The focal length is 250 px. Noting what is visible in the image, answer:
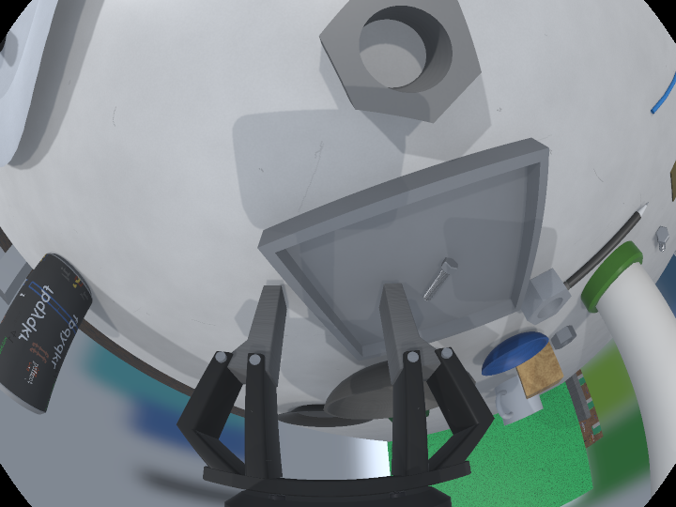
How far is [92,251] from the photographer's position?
10.9cm

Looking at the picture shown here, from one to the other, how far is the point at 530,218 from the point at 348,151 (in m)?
0.093

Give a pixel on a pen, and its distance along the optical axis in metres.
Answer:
[606,249], 0.116 metres

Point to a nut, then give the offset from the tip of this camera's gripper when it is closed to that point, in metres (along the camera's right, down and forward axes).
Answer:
[437, 73], offset (0.031, -0.075, -0.074)

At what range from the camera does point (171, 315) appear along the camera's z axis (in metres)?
0.155

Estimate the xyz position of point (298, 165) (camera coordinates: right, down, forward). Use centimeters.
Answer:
(-1.5, -3.3, 8.8)

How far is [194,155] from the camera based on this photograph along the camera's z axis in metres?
0.081

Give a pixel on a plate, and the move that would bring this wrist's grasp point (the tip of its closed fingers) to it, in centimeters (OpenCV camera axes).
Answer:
(315, 417), offset (-3.6, 26.1, 23.5)

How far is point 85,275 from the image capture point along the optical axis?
12.5 centimetres

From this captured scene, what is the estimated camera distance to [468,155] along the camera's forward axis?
0.084m

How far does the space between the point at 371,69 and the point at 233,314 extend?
0.505 feet

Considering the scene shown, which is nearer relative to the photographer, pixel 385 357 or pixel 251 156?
pixel 251 156

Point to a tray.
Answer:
[420,245]

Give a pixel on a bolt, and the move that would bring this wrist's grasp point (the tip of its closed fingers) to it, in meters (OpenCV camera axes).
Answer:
[447, 269], offset (0.056, -0.015, -0.015)

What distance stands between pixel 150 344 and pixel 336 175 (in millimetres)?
253

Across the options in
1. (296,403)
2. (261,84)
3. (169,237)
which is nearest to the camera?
(261,84)

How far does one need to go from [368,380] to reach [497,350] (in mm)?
134

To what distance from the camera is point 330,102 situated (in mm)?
72

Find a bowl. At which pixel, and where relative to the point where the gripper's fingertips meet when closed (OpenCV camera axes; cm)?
(370, 400), offset (4.0, 14.5, 11.9)

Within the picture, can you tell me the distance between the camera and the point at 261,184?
92 millimetres

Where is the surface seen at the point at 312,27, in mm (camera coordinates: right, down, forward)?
(-8, -71, 54)

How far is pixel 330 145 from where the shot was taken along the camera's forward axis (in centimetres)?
8.3

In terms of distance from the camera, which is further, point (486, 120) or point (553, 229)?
point (553, 229)
